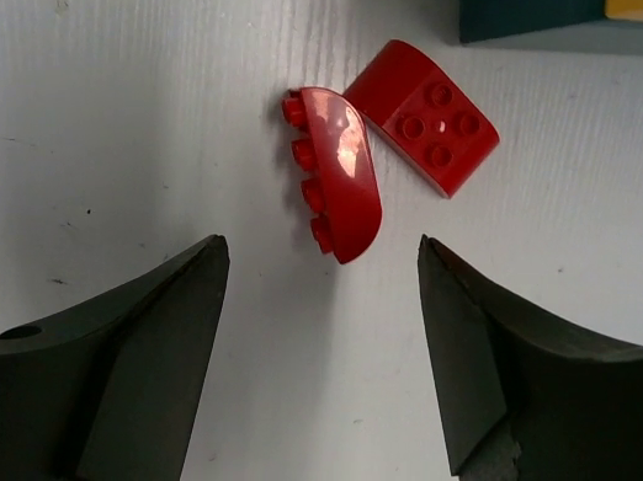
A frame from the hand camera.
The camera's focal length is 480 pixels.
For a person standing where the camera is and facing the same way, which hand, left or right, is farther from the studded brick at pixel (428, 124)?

left

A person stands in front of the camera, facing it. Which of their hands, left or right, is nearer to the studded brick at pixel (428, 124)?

left

